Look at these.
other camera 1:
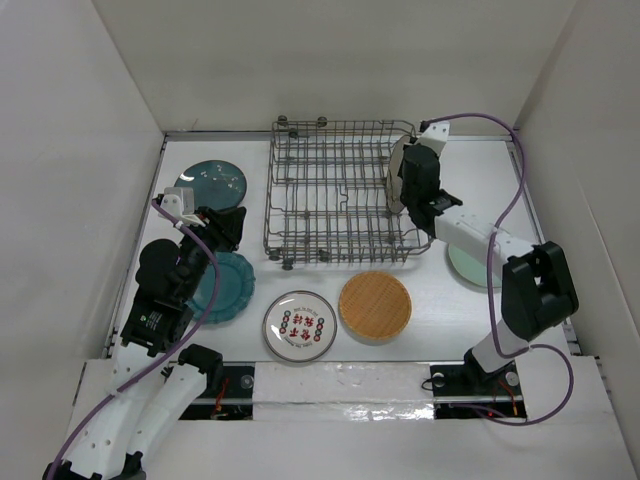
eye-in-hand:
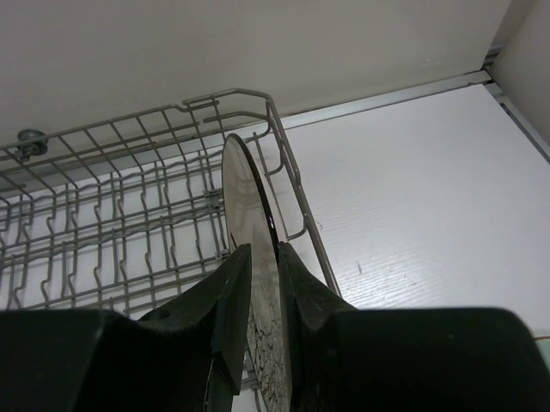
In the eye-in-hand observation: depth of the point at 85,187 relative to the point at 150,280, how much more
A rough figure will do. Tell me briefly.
Around 7 cm deeper.
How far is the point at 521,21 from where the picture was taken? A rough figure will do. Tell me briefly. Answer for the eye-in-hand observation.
About 46 cm from the camera.
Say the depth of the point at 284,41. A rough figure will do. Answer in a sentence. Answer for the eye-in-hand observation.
The camera is 40 cm from the point at 284,41.
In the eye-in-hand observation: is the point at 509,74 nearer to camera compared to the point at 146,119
Nope.
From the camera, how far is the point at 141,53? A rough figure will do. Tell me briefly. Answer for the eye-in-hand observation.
Looks like 37 cm.
